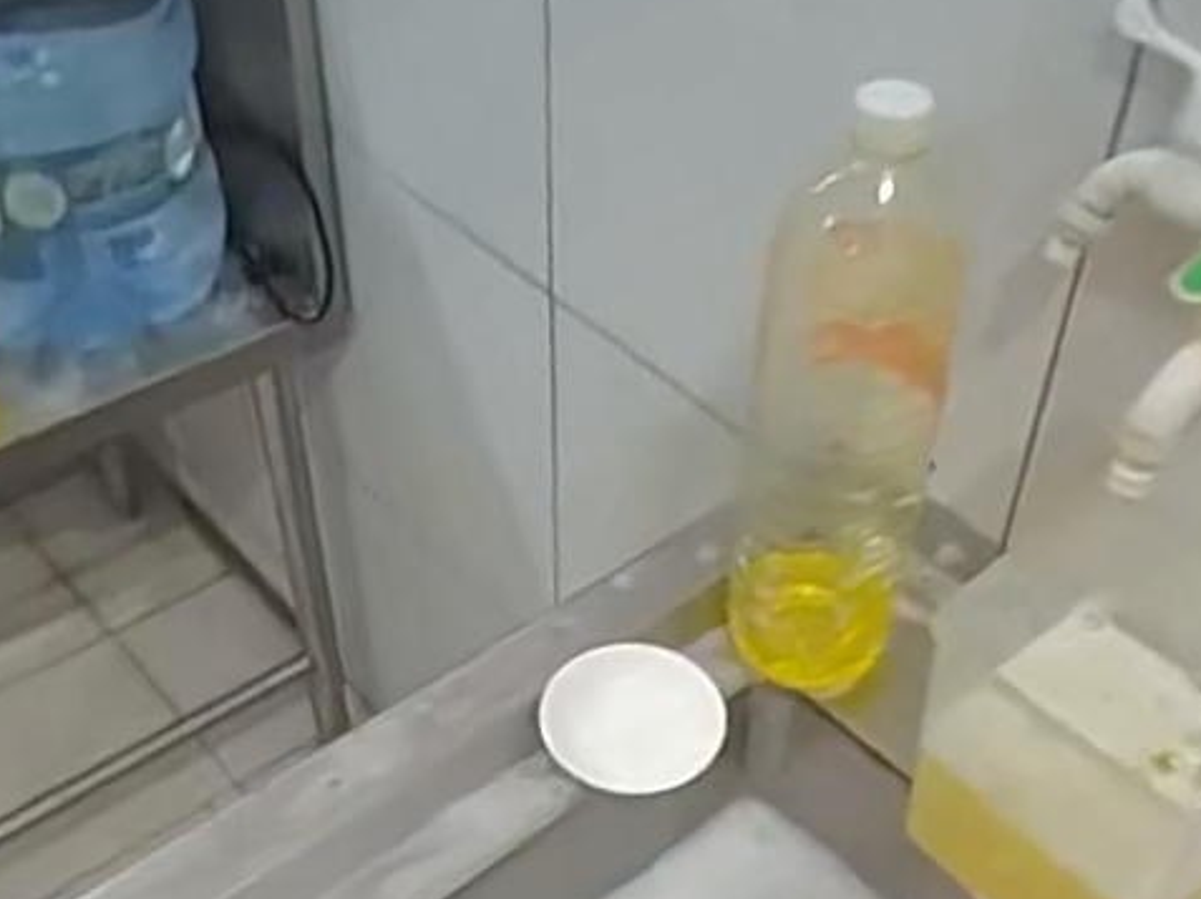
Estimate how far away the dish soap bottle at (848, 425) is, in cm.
70.2
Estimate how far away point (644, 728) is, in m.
0.735
